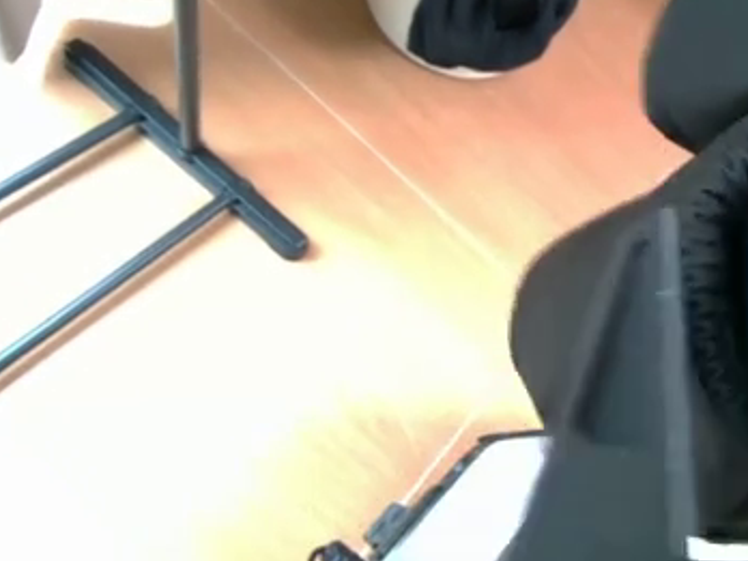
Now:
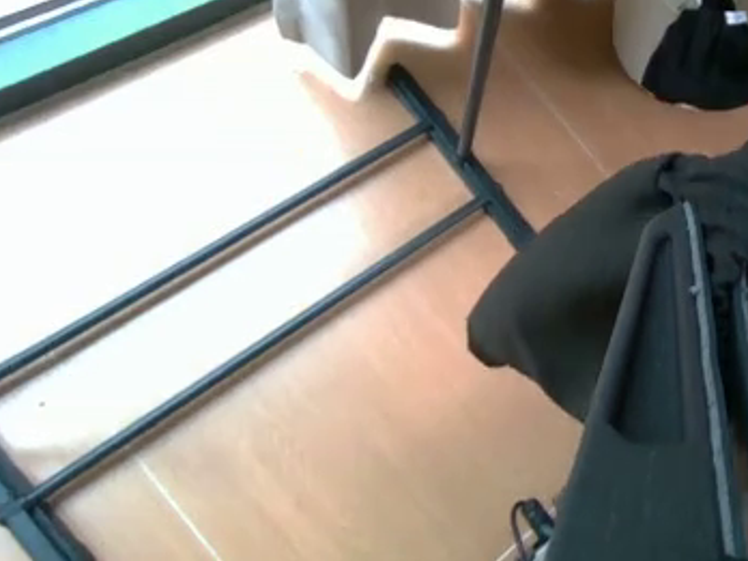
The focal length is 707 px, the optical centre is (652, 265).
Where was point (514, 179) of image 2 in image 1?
[266, 172]
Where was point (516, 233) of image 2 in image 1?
[278, 235]
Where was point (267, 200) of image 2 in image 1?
out of view
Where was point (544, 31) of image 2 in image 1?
out of view
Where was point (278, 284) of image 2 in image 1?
out of view
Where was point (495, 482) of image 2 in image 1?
[291, 530]
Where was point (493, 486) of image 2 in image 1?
[289, 536]
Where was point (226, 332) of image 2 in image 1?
out of view
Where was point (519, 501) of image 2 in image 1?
[317, 549]
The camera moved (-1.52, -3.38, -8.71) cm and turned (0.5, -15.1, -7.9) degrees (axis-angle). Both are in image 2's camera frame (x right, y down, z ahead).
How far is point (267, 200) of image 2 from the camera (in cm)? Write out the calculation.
In image 1: out of view, so can't triangulate
Depth by eye ≈ 108.7 cm
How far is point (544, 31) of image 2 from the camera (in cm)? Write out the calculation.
In image 1: out of view, so can't triangulate
Depth by eye ≈ 130.8 cm
